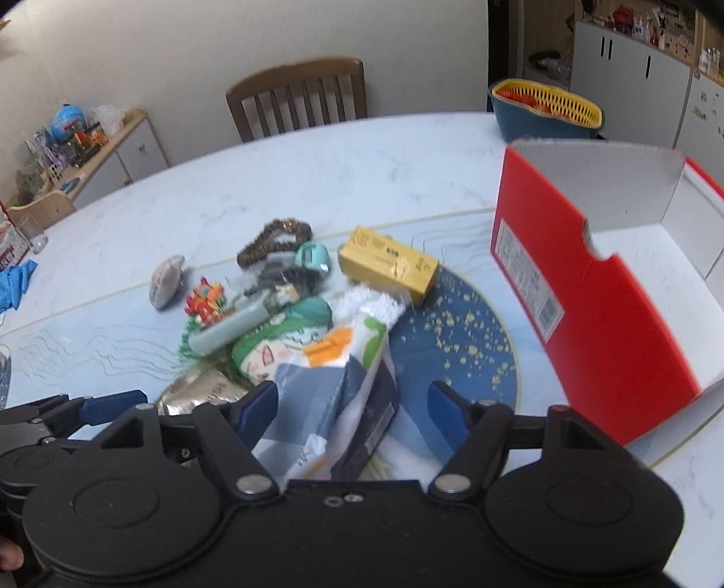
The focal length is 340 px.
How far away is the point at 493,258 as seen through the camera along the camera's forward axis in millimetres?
286

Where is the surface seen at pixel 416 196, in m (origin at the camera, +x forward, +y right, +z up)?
(0.358, 0.069, 0.125)

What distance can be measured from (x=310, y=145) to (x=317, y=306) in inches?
14.08

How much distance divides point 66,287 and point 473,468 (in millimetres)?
550

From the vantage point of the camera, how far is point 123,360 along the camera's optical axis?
27.0 centimetres

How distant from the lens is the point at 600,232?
0.958 ft

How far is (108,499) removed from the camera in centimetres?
4.1

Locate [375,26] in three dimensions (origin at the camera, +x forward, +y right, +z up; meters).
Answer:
(0.842, 0.068, 0.961)

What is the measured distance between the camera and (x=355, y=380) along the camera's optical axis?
0.162 meters

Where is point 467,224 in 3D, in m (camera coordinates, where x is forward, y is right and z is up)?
(0.322, 0.114, 0.086)

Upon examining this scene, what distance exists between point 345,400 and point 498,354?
0.134 metres

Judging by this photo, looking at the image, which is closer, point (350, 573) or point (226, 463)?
point (350, 573)

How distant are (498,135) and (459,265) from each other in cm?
31.1

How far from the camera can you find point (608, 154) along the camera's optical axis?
21.9 cm

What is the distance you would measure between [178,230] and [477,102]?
126.2 cm

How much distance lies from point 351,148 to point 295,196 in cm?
13.3

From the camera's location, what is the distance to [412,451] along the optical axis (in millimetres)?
199

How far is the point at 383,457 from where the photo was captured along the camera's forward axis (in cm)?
19.8

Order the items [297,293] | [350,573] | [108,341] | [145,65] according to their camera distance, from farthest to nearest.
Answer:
[145,65] > [108,341] > [297,293] > [350,573]

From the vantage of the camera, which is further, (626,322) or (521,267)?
(521,267)

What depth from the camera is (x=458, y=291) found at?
0.892ft

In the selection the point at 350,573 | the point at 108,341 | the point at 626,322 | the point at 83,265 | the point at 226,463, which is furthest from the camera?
the point at 83,265

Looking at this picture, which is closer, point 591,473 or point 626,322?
point 591,473
